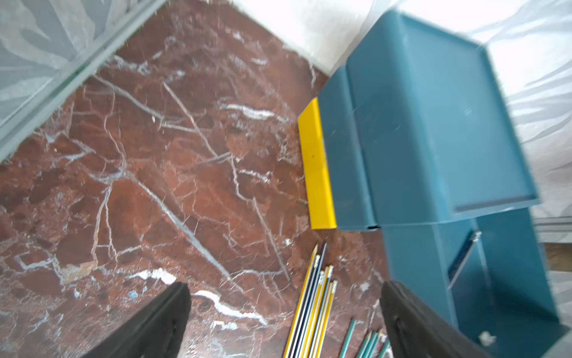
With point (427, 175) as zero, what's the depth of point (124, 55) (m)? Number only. 0.142
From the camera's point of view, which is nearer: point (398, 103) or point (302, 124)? point (398, 103)
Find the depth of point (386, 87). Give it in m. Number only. 0.205
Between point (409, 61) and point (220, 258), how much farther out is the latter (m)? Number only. 0.106
